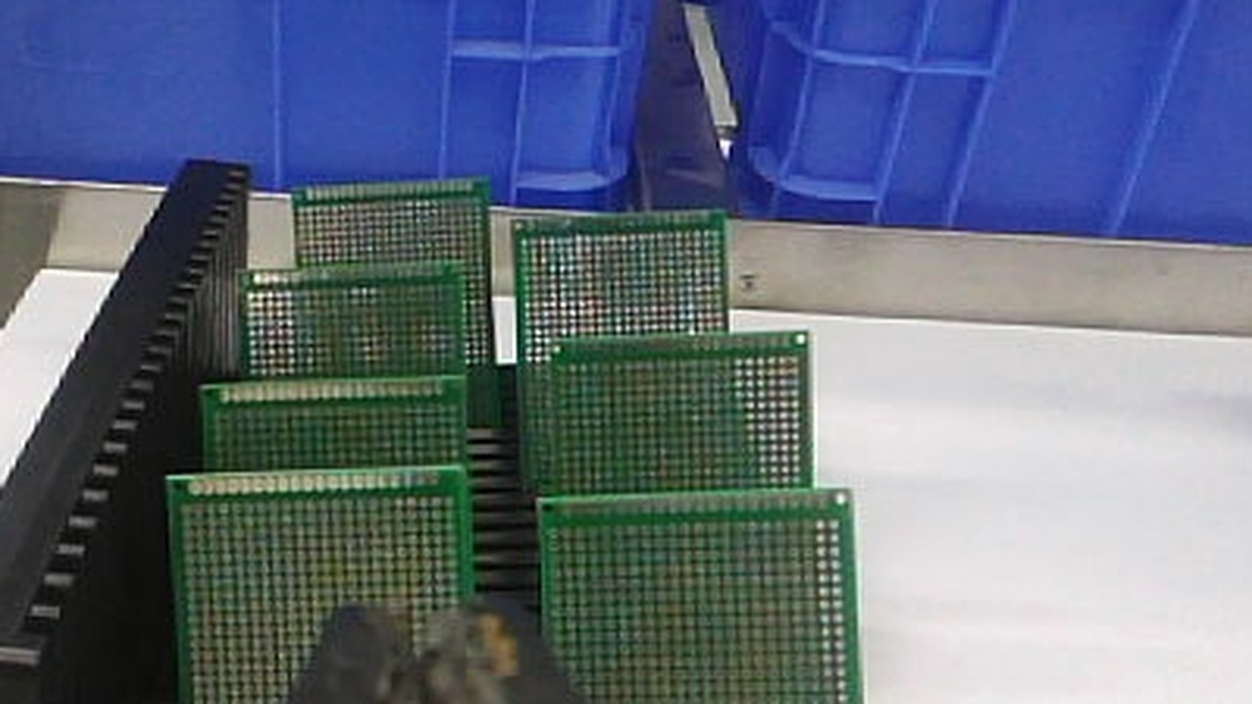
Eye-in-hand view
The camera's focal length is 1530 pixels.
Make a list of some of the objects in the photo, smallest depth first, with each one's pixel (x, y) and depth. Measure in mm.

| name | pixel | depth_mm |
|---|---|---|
| green circuit board | [273, 423] | 344 |
| green circuit board | [727, 411] | 354 |
| green circuit board | [345, 320] | 407 |
| green circuit board | [627, 273] | 428 |

